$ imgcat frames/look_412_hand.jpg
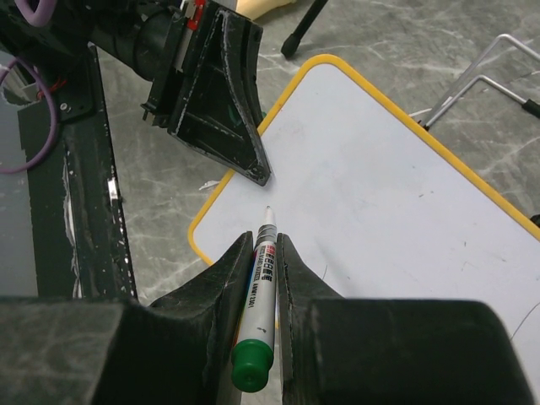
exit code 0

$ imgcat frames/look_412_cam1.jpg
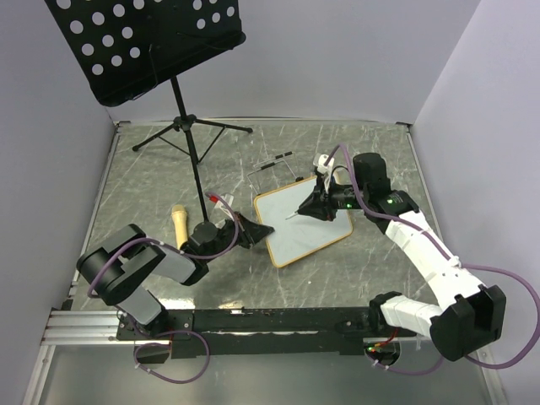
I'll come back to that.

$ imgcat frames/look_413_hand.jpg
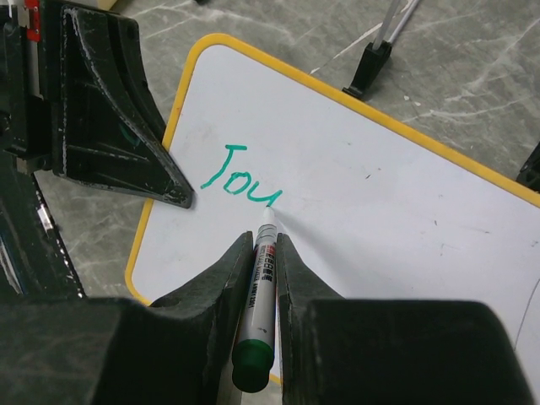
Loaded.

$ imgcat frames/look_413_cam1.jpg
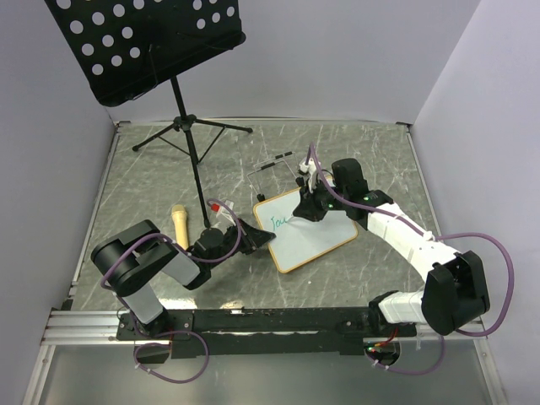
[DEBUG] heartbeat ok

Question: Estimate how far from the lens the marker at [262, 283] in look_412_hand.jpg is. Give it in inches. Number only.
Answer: 4.4

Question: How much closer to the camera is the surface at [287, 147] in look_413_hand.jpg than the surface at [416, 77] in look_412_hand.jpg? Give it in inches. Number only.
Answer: 8.5

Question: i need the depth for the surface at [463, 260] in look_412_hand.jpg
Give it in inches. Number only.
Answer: 8.8

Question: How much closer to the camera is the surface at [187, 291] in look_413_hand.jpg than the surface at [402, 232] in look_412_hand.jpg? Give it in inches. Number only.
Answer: 5.9

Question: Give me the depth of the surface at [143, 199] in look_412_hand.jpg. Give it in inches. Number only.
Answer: 16.1

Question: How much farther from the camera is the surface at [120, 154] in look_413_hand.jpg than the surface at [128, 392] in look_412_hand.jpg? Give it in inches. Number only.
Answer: 6.6

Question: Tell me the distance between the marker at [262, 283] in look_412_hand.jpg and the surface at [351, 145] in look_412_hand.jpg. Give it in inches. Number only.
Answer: 5.8

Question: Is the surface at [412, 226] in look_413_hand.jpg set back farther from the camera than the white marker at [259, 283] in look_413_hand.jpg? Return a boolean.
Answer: True

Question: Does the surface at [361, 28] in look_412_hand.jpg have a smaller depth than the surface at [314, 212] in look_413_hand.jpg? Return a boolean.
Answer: False

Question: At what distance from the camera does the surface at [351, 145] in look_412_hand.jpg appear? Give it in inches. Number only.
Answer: 9.0

